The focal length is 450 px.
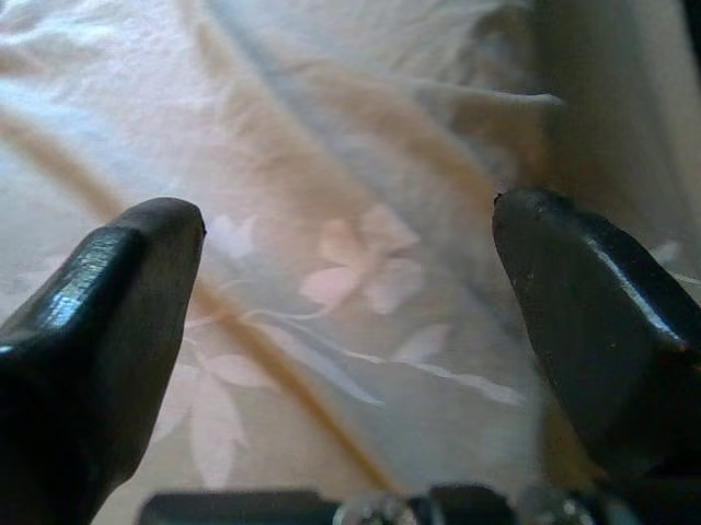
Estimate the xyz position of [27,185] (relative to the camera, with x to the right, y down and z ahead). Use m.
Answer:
(-0.145, -0.032, 0.199)

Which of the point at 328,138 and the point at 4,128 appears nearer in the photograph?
the point at 328,138

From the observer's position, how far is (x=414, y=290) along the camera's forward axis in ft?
0.439

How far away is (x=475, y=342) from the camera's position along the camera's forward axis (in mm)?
125

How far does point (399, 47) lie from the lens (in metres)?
0.187

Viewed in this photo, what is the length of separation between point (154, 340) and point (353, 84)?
0.139 metres

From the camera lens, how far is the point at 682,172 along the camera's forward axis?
0.944 ft

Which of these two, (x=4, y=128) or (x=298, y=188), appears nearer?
(x=298, y=188)

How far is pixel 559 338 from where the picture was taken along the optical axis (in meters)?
0.078

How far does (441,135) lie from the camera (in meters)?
0.162

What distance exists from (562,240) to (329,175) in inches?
3.96

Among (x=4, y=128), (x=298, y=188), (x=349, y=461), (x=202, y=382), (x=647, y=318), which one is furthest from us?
(x=4, y=128)

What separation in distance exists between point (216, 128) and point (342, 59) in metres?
0.061

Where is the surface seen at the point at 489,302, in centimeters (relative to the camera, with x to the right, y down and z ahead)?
(4.4, 1.4, 13.5)

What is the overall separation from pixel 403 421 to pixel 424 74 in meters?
0.134

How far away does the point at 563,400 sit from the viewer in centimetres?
7.8

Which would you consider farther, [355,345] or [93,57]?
[93,57]

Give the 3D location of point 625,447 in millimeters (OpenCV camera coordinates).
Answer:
(41, 28, 64)

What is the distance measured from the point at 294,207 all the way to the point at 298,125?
3.8 cm

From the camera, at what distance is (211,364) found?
0.142m

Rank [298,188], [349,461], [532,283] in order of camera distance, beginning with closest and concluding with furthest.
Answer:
[532,283] → [349,461] → [298,188]

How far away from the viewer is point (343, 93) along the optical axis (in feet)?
0.584

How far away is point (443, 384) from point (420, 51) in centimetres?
13.8
